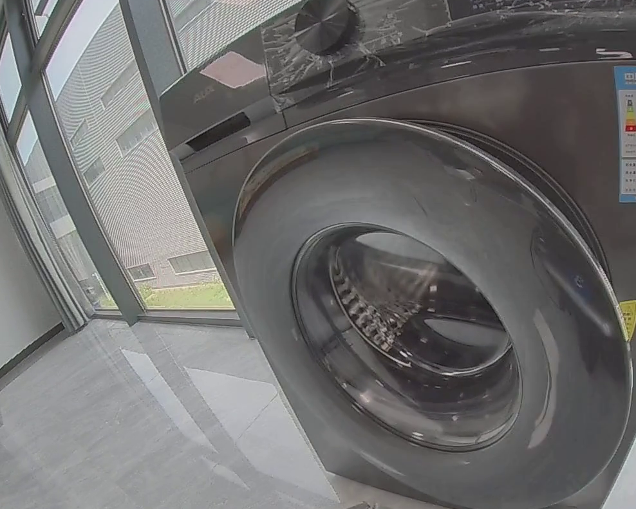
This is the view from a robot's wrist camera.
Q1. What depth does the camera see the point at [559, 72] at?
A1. 208 millimeters.

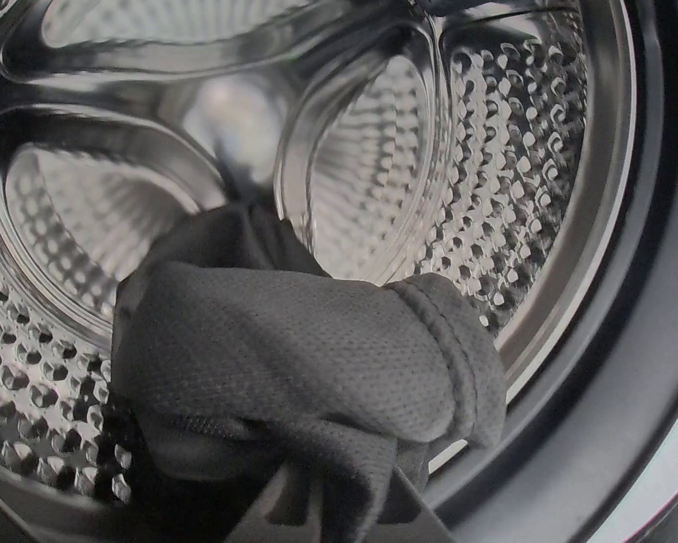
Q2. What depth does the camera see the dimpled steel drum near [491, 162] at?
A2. 248 millimeters.

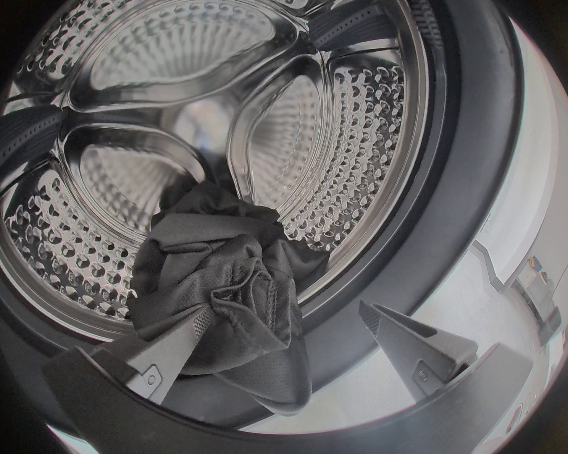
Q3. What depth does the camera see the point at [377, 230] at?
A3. 132 millimeters.

